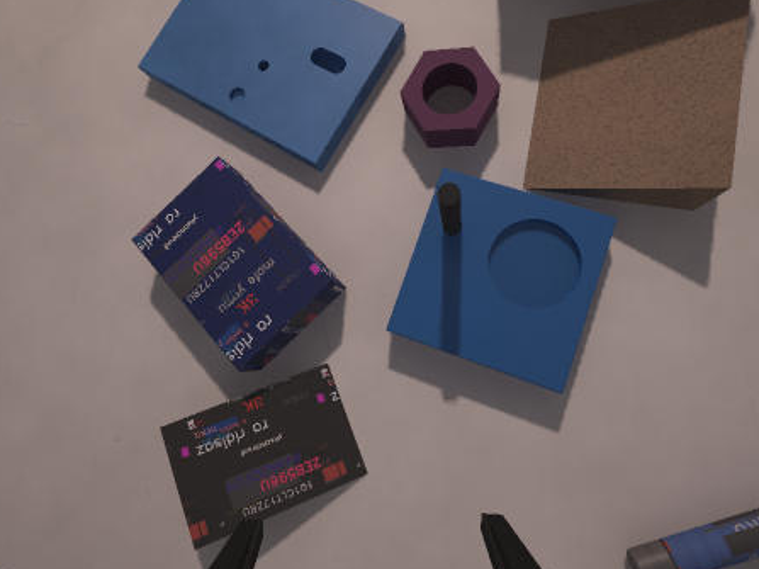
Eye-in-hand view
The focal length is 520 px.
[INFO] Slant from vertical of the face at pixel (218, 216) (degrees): 90 degrees
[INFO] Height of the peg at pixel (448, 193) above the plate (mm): 49 mm
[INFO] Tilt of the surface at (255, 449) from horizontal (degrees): 18 degrees
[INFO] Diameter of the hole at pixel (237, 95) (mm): 8 mm
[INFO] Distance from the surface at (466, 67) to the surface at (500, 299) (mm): 104 mm
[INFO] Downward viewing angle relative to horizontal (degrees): 78 degrees
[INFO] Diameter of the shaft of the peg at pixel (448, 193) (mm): 8 mm
